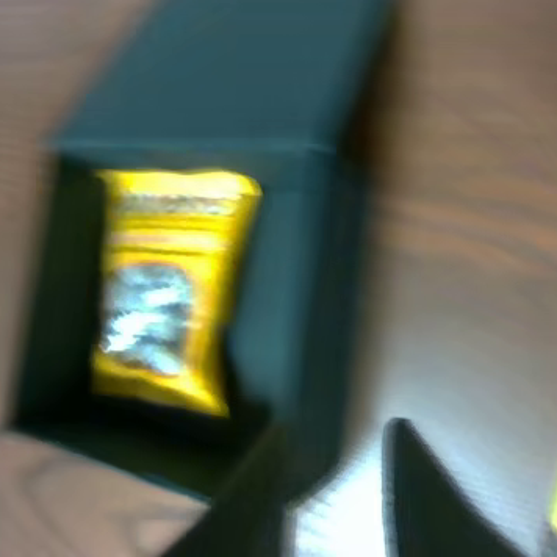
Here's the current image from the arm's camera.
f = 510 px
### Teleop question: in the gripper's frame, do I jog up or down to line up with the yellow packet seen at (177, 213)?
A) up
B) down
B

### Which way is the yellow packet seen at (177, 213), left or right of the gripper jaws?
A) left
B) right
A

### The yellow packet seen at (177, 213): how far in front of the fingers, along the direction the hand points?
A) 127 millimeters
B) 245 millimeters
B

